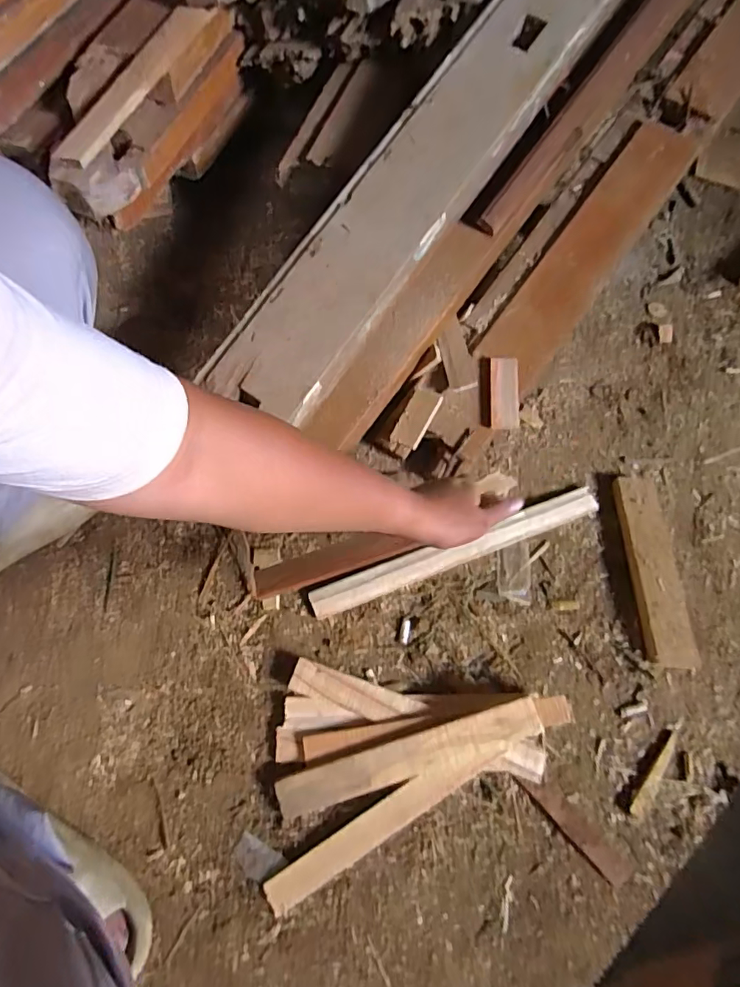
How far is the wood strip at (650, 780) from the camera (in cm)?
58.4
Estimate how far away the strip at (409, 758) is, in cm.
56.6
